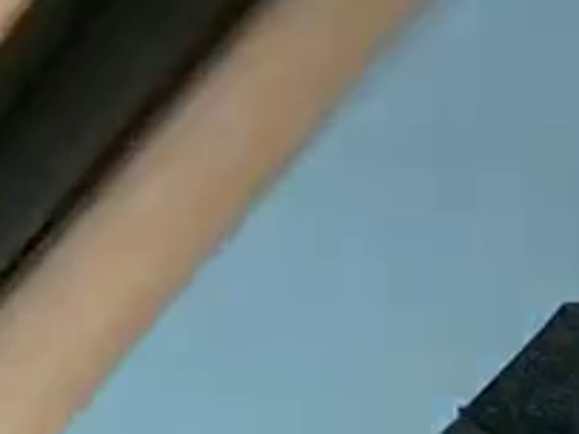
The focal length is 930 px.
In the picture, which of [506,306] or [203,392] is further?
[203,392]

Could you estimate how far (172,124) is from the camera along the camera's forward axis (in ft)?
0.535

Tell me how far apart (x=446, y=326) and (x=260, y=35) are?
0.181ft

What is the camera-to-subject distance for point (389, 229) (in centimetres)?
15.1

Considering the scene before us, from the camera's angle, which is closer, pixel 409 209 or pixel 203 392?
pixel 409 209

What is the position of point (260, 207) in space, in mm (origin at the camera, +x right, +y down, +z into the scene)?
(-4, -2, 160)

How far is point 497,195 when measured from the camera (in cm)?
14.1

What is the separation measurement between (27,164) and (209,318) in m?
0.041

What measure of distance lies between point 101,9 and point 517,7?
0.221ft

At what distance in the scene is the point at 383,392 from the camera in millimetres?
159

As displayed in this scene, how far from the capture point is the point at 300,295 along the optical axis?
16.2 cm

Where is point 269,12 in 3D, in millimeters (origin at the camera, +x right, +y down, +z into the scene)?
(-3, -32, 149)

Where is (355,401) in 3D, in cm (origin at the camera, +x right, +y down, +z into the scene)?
(1.2, 3.2, 16.2)

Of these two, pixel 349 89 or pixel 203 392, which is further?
pixel 203 392

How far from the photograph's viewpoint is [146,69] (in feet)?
0.524

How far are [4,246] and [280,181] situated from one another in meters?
0.054

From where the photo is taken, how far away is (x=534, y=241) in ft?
0.458

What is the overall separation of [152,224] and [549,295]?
2.77 inches

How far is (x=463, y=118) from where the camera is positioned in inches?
5.50

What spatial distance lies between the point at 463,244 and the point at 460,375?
23mm

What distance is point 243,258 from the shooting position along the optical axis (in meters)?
0.165
